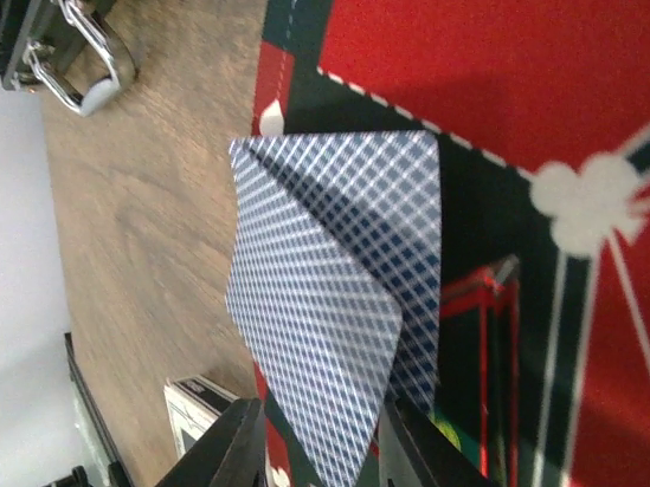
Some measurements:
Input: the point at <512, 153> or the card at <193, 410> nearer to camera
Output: The point at <512, 153>.
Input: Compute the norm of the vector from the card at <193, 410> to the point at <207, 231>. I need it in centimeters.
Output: 7.6 centimeters.
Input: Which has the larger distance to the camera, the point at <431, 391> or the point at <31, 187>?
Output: The point at <31, 187>.
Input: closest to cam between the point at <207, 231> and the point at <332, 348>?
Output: The point at <332, 348>.
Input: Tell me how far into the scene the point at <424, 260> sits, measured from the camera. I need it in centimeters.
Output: 9.0 centimeters.
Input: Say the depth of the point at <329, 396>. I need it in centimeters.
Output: 11.0 centimeters.
